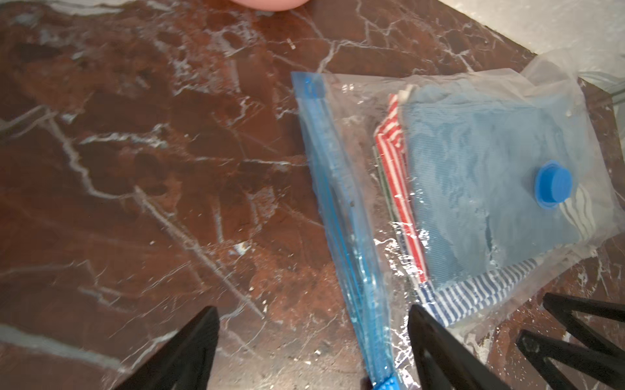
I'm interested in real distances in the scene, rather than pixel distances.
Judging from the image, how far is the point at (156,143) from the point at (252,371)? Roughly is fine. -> Around 19 cm, point to point.
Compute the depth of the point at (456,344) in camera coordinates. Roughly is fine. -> Estimated at 7 cm.
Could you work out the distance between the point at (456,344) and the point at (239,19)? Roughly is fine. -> 29 cm
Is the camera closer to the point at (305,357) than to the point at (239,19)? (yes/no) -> Yes
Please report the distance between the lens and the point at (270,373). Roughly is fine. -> The camera is 18 cm from the point at (270,373).
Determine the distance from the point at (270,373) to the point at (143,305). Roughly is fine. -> 11 cm
